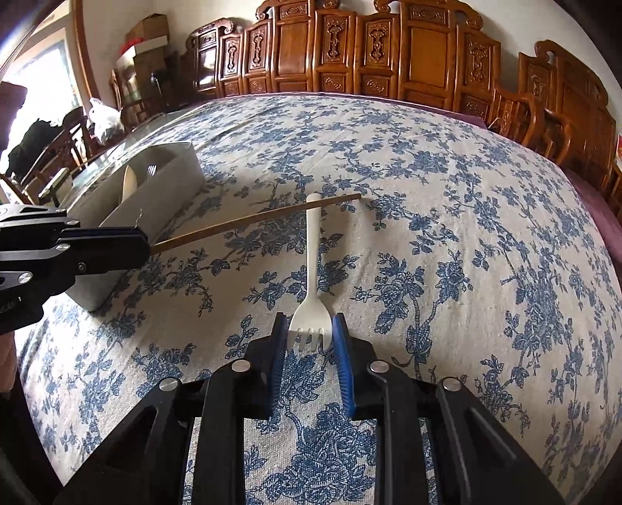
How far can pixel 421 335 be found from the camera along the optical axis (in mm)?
128

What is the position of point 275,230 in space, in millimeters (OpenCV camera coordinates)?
(-28, -26, 194)

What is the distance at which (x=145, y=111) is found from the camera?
119.3 cm

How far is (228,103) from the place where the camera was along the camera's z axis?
54.3 cm

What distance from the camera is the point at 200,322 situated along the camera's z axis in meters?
0.145

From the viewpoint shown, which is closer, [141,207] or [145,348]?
[145,348]

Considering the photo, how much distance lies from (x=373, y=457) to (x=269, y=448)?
0.053 metres

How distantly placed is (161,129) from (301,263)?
665 millimetres

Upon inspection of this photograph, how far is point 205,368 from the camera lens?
12.5cm

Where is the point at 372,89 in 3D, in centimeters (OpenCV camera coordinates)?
(30.5, -83.4, 91.1)

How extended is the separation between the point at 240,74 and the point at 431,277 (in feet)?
5.331

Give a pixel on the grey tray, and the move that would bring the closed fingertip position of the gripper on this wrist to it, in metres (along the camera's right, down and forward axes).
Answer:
[163, 202], offset (-0.147, -0.096, 0.073)

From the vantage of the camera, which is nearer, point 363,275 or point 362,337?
point 362,337

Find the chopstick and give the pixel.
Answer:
[257,220]

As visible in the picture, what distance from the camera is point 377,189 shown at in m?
0.220

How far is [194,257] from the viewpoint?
18.3 cm

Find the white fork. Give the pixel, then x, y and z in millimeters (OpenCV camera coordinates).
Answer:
(313, 249), at (3, -9, 166)

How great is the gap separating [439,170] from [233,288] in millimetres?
259

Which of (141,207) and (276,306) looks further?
(141,207)

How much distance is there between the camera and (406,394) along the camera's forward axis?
0.062 meters
